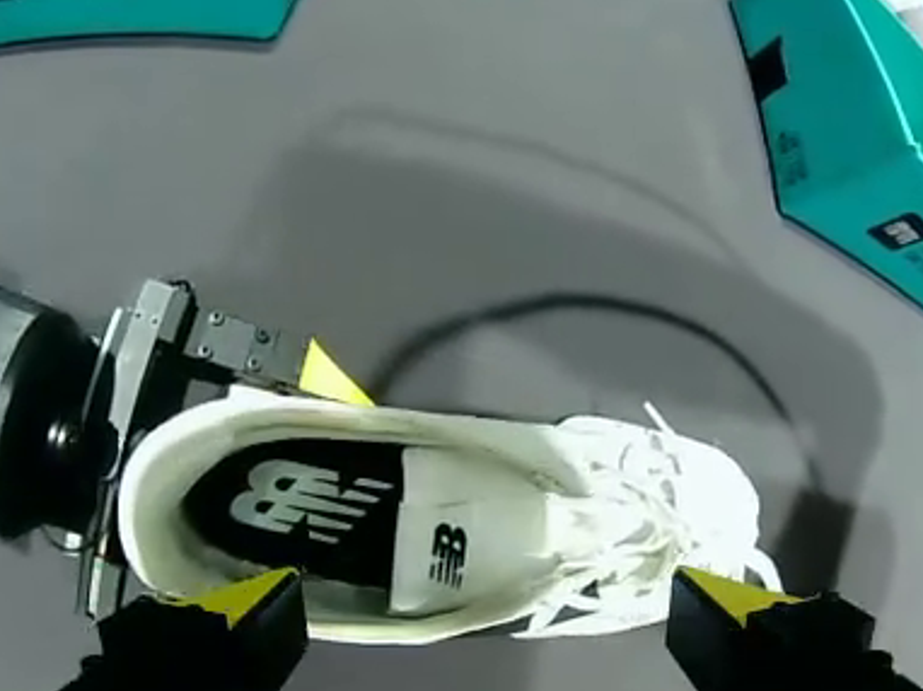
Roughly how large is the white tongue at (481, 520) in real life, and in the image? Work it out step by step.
Actual span ~ 4.5 cm
Opposite edges: (474, 600), (488, 458)
Apparent span = sqrt((488 - 474)**2 + (600 - 458)**2) = 143 px
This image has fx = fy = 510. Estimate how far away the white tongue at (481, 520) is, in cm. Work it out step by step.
Depth = focal length * actual span / apparent span = 510 * 4.5 / 143 = 16.0 cm
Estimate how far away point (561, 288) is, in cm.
27.8
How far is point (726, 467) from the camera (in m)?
0.233
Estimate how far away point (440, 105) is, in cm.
26.9
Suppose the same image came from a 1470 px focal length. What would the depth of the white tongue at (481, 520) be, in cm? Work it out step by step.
Depth = focal length * actual span / apparent span = 1470 * 4.5 / 143 = 46.3 cm
